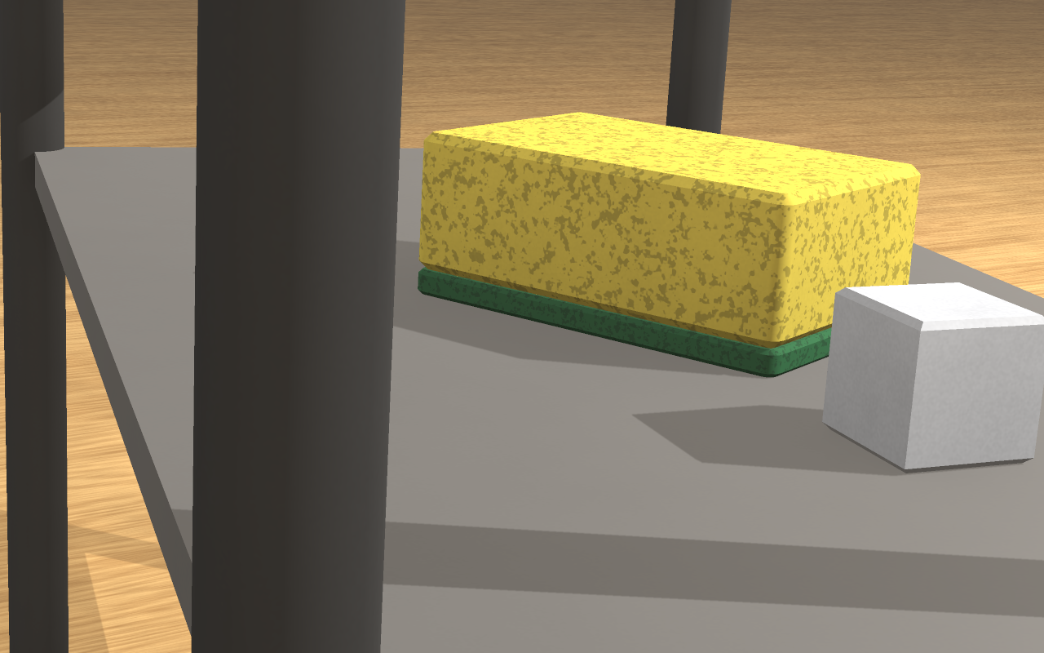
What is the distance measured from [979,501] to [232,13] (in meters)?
0.184

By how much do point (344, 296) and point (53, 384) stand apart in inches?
17.92

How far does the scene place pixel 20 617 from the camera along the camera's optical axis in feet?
2.062

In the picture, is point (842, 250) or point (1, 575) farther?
point (1, 575)

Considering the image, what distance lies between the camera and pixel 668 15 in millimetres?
3721

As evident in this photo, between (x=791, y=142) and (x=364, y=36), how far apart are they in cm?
196.3

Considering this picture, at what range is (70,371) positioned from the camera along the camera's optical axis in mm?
1060

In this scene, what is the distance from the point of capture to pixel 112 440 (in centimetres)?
94.6

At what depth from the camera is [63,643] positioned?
0.637 metres

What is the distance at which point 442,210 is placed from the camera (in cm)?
42.1

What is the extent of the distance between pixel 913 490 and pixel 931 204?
4.879ft

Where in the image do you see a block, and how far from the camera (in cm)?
(935, 375), 31.7 cm

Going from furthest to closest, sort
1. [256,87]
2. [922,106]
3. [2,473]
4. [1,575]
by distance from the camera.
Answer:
1. [922,106]
2. [2,473]
3. [1,575]
4. [256,87]

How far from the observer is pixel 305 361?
0.178m

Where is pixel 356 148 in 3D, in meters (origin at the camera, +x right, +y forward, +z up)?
(-0.016, 0.174, 0.017)

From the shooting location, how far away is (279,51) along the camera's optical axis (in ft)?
0.557

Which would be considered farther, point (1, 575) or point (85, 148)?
point (1, 575)

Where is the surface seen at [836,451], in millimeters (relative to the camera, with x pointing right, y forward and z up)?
(57, 331, -23)
